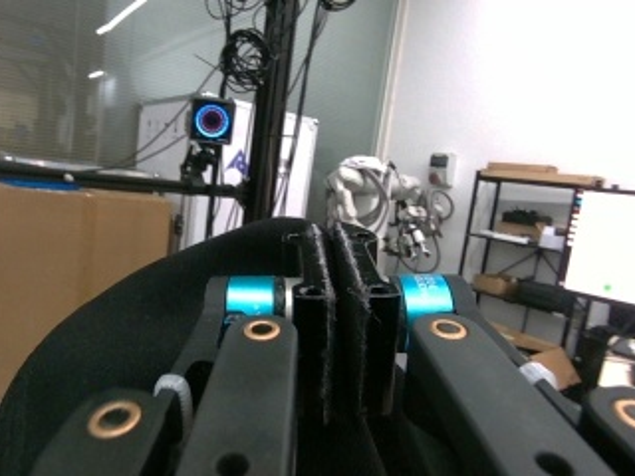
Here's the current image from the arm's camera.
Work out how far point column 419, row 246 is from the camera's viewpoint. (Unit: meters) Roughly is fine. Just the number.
3.1
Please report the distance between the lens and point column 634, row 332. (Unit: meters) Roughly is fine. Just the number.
1.5
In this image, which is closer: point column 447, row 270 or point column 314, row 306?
point column 314, row 306
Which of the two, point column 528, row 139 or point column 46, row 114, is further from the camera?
point column 528, row 139
